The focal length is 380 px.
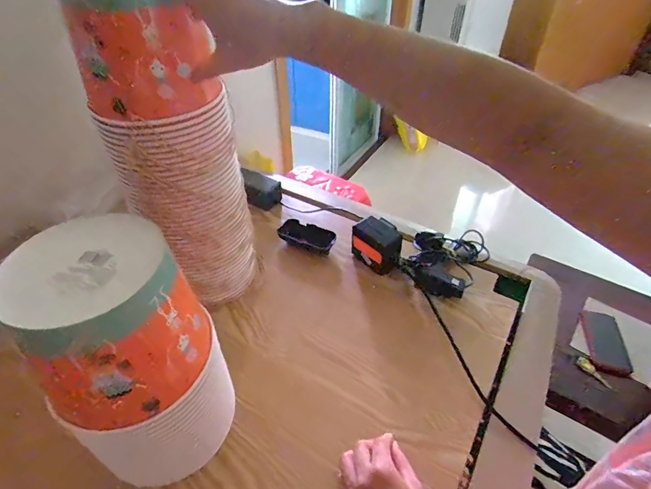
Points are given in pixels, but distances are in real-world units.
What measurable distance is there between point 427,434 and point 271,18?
1.656 ft

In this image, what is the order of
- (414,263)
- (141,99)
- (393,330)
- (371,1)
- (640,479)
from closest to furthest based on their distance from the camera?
(640,479), (141,99), (393,330), (414,263), (371,1)

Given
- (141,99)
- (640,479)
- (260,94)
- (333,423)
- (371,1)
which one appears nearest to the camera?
(640,479)

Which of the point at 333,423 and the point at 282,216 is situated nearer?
the point at 333,423

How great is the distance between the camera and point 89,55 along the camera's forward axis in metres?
0.366

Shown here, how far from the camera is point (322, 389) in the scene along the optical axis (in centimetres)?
51.3

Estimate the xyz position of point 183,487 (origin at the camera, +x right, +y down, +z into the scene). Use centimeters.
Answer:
(-16.1, 27.5, 42.7)

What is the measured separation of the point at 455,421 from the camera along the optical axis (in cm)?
49.6

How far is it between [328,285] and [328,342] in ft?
0.391

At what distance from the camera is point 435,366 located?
1.768 feet

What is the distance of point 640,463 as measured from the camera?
0.275 metres

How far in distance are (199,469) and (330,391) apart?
0.182 meters

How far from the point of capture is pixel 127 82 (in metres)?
0.383

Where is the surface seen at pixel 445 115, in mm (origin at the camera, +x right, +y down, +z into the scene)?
(110, -119, 353)

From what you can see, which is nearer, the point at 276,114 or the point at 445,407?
the point at 445,407

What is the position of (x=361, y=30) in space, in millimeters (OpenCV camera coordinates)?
(31, -189, 334)

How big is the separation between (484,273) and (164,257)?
1.797ft

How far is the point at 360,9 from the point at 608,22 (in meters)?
2.356

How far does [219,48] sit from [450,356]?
0.492 meters

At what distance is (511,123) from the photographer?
11.88 inches

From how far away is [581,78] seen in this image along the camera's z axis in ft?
1.068

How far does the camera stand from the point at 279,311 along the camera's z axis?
0.619 metres

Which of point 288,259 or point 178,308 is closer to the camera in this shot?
point 178,308
